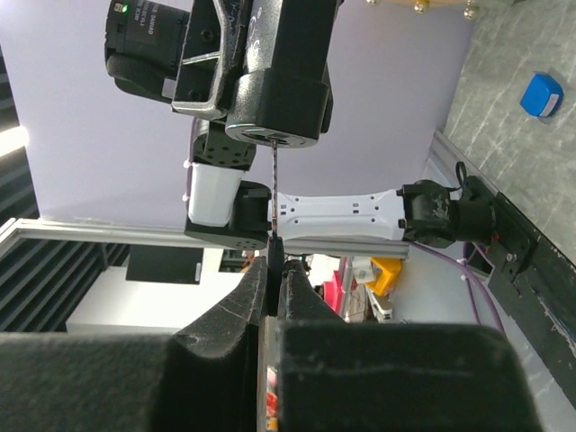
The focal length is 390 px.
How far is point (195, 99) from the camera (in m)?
0.195
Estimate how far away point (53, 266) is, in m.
3.265
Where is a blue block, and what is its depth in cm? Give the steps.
Location: (544, 94)
Edge pixels: (527, 88), (559, 105)
Apparent span = √((559 - 527)² + (105 - 88)²) = 36 px
Physical span ≈ 4.3 cm
Distance from the camera = focal length × physical span / apparent span = 390 × 4.3 / 36 = 46.6 cm
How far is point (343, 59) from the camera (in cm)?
74.1
